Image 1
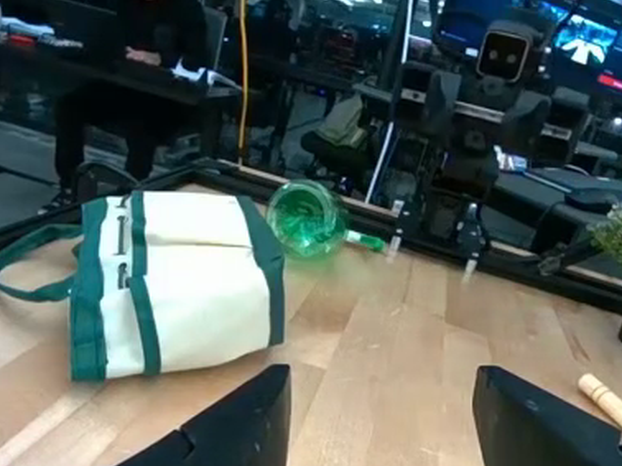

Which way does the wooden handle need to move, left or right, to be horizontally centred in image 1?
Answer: left
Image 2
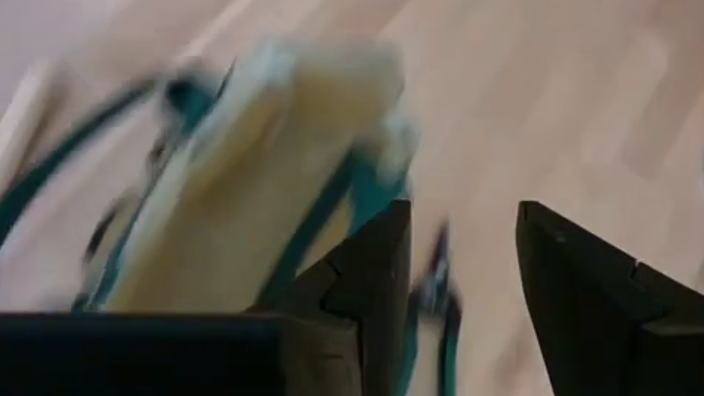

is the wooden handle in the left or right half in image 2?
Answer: left
